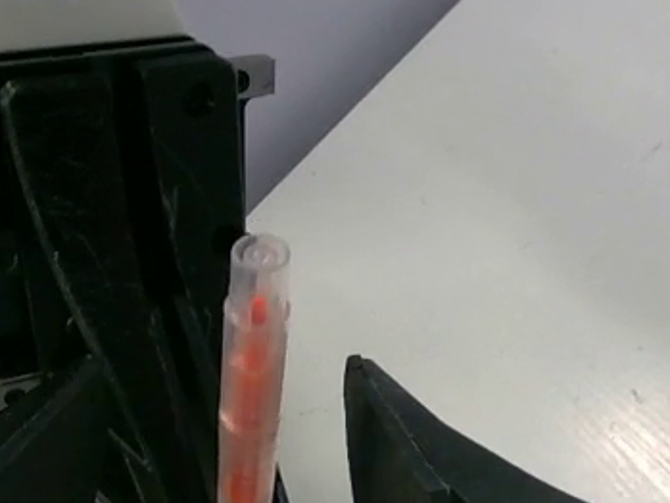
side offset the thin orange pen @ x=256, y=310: Right: 0.6 centimeters.
